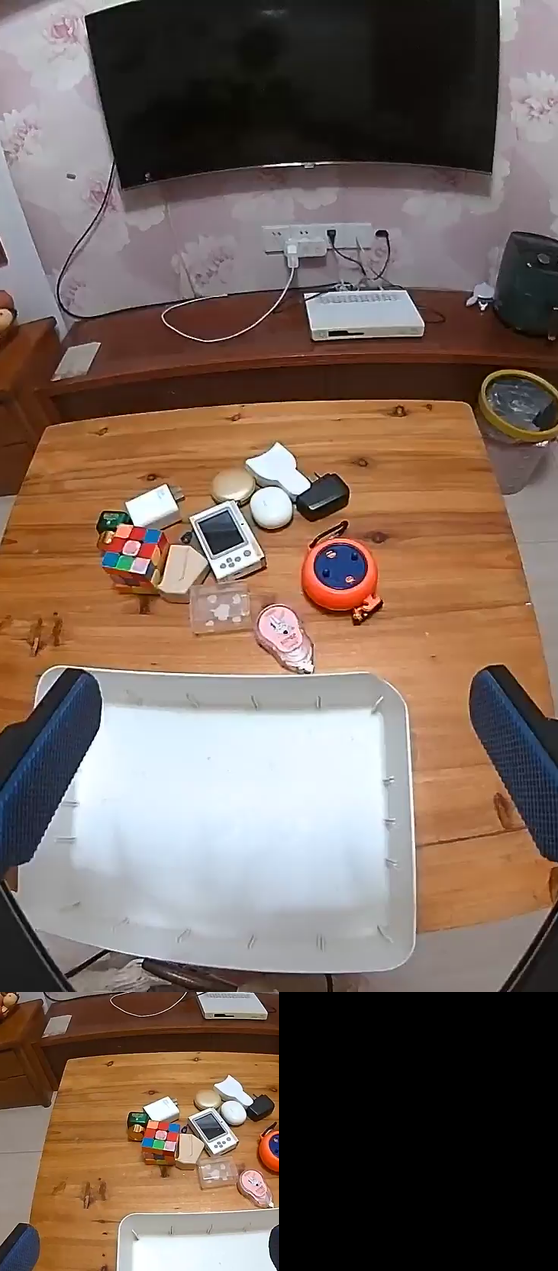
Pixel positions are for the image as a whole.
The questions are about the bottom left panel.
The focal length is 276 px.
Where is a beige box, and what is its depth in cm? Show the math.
Location: (189, 1152)
Edges: (186, 1170), (192, 1134)
Apparent size = √((192 - 186)² + (1170 - 1134)²) = 36 px
Actual size ≈ 6.5 cm
Distance = focal length · actual size / apparent size = 276 · 6.5 / 36 = 49.8 cm
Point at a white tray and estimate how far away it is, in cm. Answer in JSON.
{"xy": [221, 1224], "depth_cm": 38.9}
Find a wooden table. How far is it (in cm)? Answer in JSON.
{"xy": [79, 1125], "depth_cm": 53.3}
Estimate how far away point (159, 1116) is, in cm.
50.0
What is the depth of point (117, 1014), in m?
1.243
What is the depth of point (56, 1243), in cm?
41.2
